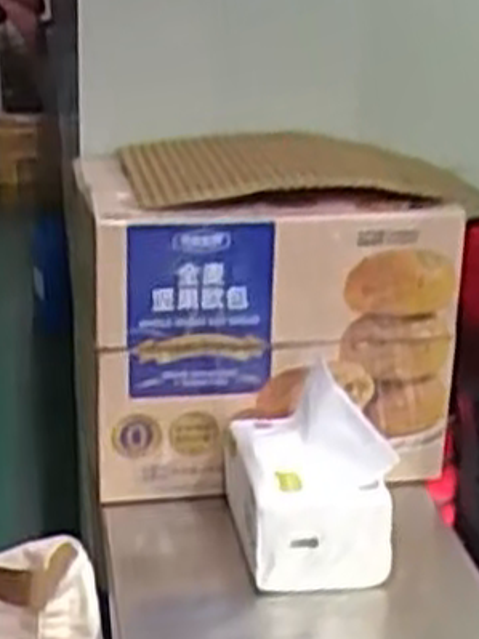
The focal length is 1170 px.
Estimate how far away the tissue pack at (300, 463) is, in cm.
79.6
